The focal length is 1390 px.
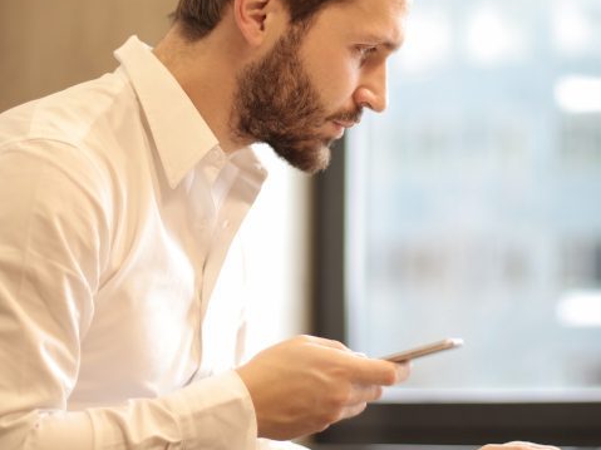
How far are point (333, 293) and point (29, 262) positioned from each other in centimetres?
196

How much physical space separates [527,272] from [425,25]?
62 centimetres

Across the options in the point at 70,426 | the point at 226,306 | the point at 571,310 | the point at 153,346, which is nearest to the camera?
the point at 70,426

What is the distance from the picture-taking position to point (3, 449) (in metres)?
1.20

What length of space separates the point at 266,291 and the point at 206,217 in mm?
1395

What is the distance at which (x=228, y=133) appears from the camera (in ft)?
5.42

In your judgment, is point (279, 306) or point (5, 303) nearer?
point (5, 303)

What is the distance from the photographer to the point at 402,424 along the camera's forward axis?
3.09 meters

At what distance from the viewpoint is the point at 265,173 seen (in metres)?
1.72

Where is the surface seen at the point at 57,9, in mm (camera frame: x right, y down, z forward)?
(-538, -477, 3095)

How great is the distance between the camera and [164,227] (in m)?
1.54

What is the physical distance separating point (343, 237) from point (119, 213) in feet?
5.87

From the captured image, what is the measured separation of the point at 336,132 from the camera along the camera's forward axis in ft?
5.59

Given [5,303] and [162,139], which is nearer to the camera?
[5,303]

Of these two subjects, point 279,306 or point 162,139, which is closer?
point 162,139

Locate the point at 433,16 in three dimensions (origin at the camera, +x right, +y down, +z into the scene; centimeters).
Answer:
(31, -48, 320)

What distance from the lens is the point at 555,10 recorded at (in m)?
3.09

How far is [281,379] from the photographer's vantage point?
1.25m

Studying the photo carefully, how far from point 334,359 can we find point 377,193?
200cm

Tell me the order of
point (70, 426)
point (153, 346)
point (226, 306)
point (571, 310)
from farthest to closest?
1. point (571, 310)
2. point (226, 306)
3. point (153, 346)
4. point (70, 426)

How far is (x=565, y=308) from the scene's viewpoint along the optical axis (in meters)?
3.02

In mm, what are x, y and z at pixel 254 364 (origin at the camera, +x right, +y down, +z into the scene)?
(-42, 126, 1267)

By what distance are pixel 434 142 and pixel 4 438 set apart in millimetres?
2093
